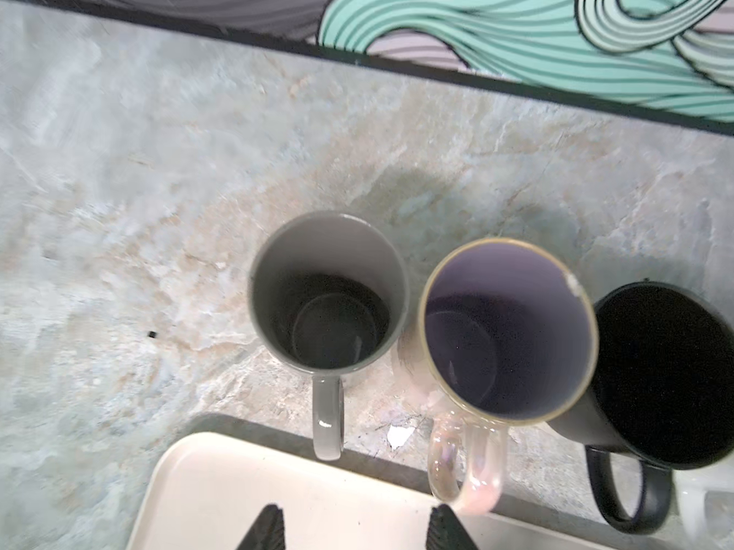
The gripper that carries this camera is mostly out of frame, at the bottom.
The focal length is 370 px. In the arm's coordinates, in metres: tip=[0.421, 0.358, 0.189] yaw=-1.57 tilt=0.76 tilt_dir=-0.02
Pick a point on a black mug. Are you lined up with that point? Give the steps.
Black mug: pixel (678, 388)
Going straight down, the gripper lands at: (345, 470)
Gap right in the picture ≈ 0.193 m
Gap up in the picture ≈ 0.047 m
Picture right, in the arm's axes = (cos(yaw), sin(yaw)) = (cos(-1.57), sin(-1.57)) = (0.001, -1.000)
Picture up, in the arm's axes = (-sin(yaw), cos(yaw)) = (1.000, 0.001)
Move = gap right * picture right + gap up * picture up = 0.193 * (0.001, -1.000) + 0.047 * (1.000, 0.001) = (0.047, -0.193) m
Target = tip + move = (0.421, 0.358) + (0.047, -0.193) = (0.468, 0.165) m
Distance to move = sqrt(0.047^2 + (-0.193)^2) = 0.199 m
Lined up (within 0.02 m)? 0.199 >= 0.02, so no
